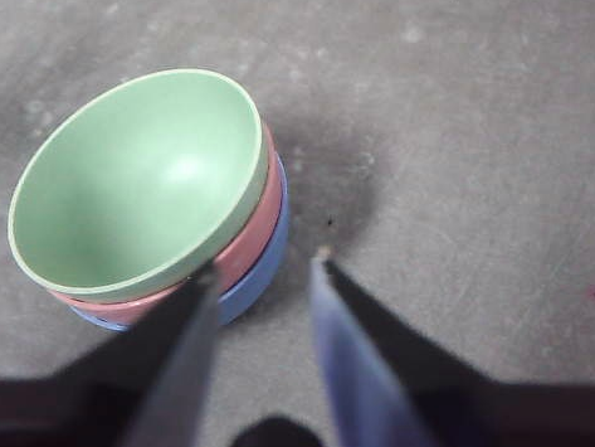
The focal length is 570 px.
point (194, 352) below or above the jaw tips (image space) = below
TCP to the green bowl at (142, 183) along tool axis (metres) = 0.24
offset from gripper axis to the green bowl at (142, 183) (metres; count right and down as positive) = [-0.08, 0.08]
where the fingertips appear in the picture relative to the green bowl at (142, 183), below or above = below
